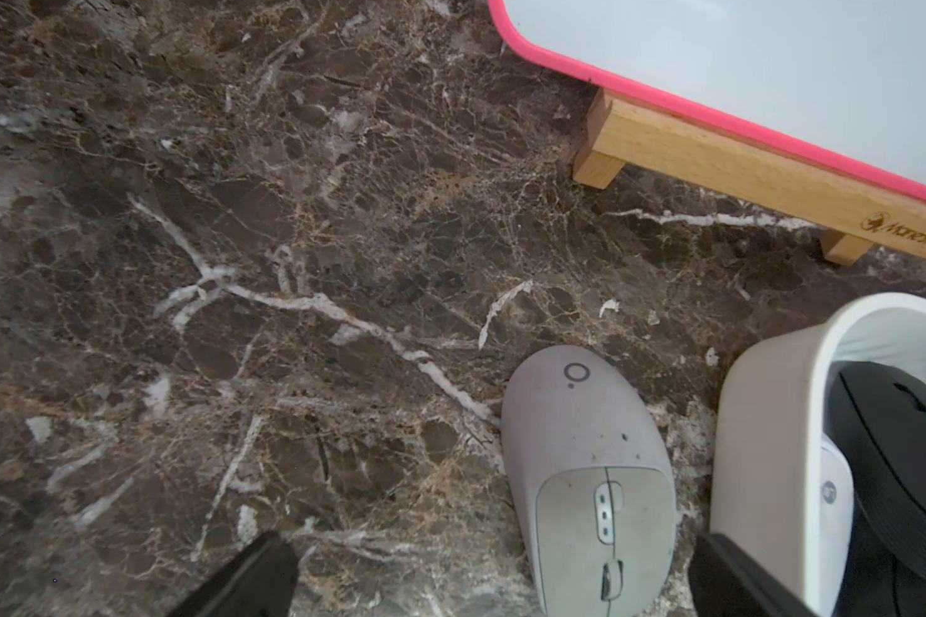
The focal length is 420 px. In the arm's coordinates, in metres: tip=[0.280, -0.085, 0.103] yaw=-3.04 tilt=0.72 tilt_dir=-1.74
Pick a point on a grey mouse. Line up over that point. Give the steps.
Grey mouse: pixel (588, 496)
Where the gripper would land: (445, 489)
Gap right in the picture ≈ 0.049 m
Gap up in the picture ≈ 0.001 m
Picture right, in the arm's axes = (cos(yaw), sin(yaw)) = (cos(-3.04), sin(-3.04)) = (-0.995, -0.101)
Picture up, in the arm's axes = (-sin(yaw), cos(yaw)) = (0.101, -0.995)
Move = gap right * picture right + gap up * picture up = 0.049 * (-0.995, -0.101) + 0.001 * (0.101, -0.995) = (-0.049, -0.006) m
New position = tip + move = (0.280, -0.085) + (-0.049, -0.006) = (0.231, -0.091) m
Length of the move = sqrt((-0.049)^2 + (-0.006)^2) = 0.049 m
Lined up before moving (within 0.02 m)? 0.049 >= 0.02, so no
